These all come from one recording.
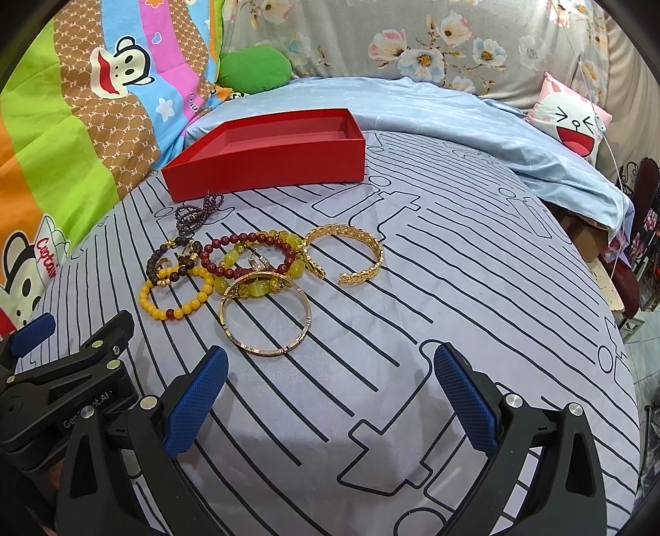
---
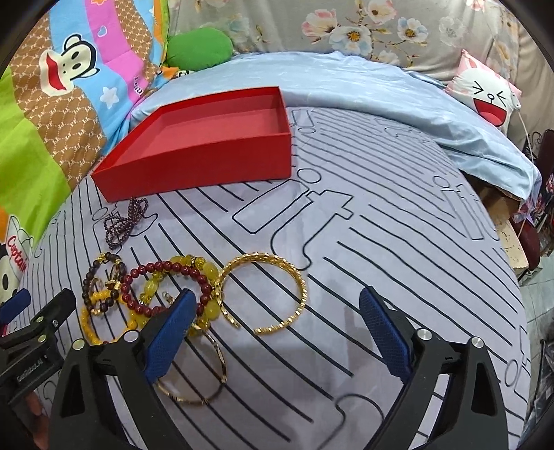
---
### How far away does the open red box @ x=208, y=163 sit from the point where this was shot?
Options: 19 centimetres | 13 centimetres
19 centimetres

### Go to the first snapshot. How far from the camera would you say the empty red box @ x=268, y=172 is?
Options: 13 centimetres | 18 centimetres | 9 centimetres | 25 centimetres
25 centimetres

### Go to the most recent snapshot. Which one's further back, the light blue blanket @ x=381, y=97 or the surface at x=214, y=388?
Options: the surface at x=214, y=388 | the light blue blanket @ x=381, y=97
the light blue blanket @ x=381, y=97

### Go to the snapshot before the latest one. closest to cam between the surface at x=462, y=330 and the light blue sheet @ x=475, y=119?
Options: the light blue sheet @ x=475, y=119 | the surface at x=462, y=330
the surface at x=462, y=330

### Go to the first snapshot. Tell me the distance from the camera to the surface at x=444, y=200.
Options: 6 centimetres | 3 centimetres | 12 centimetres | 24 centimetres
24 centimetres

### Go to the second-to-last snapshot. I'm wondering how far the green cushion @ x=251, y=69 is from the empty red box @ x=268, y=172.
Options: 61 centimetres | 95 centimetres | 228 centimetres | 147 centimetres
95 centimetres

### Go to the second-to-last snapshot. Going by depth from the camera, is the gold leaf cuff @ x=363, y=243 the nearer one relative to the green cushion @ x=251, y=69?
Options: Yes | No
Yes

